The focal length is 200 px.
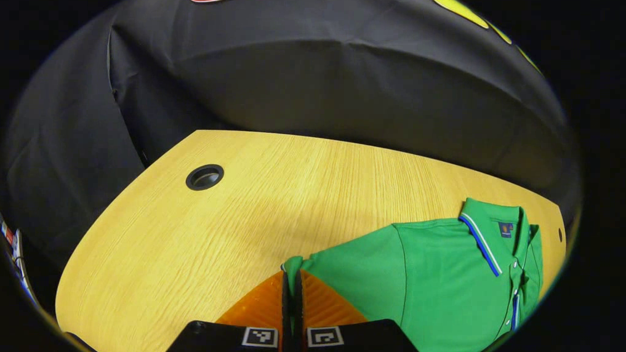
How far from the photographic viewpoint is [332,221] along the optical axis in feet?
0.556

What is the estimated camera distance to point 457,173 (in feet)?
0.803

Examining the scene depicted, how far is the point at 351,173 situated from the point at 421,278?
149 millimetres

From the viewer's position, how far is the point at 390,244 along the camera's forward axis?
0.509ft

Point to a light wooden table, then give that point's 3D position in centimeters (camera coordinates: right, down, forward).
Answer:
(246, 210), at (-6.3, 3.7, 17.6)

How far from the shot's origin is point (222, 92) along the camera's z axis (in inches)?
11.22

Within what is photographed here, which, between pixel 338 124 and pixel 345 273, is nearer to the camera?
pixel 345 273

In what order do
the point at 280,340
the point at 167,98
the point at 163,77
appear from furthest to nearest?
the point at 167,98 → the point at 163,77 → the point at 280,340

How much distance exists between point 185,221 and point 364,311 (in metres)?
0.185

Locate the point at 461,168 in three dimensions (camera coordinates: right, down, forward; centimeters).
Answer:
(24.6, -2.3, 25.8)

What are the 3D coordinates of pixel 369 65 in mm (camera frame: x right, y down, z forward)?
(78, -167, 215)

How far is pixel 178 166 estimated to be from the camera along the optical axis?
23.9 centimetres

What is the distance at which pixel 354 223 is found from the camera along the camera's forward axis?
168 mm

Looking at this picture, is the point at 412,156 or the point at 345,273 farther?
the point at 412,156

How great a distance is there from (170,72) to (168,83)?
0.097 feet

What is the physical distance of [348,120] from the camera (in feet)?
0.927

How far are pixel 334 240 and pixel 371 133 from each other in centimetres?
20.4

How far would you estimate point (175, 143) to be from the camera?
39.5 centimetres

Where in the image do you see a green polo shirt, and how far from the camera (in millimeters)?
(442, 278), 126 millimeters
